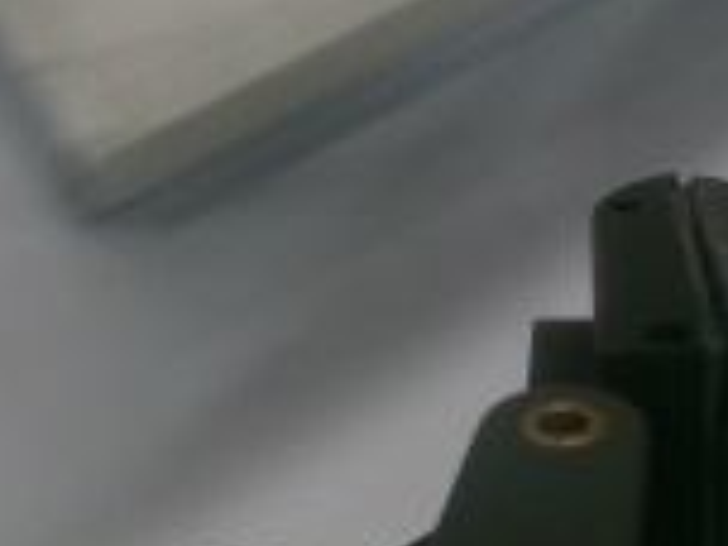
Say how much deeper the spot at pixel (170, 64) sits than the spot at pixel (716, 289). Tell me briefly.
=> I'd say 0.061 m.
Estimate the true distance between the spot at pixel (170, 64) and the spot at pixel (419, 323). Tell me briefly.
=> My estimate is 0.049 m.
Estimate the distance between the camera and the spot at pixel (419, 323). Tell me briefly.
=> Close to 0.144 m.
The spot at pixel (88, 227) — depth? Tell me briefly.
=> Roughly 0.159 m.
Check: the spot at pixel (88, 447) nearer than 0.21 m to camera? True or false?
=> true
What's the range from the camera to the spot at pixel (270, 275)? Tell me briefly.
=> Its depth is about 0.151 m.
